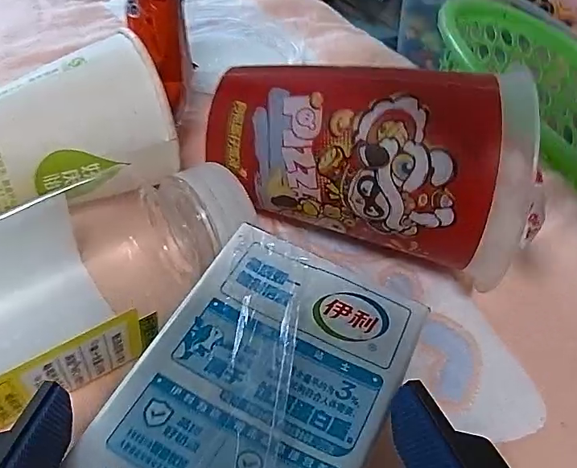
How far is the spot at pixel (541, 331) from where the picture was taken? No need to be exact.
19 centimeters

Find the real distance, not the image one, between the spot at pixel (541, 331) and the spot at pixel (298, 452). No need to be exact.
14 centimeters

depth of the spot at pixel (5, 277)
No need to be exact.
16 centimeters

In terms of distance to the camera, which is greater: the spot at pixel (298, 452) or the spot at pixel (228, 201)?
The spot at pixel (228, 201)

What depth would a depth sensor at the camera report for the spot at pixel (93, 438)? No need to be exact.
10 centimeters

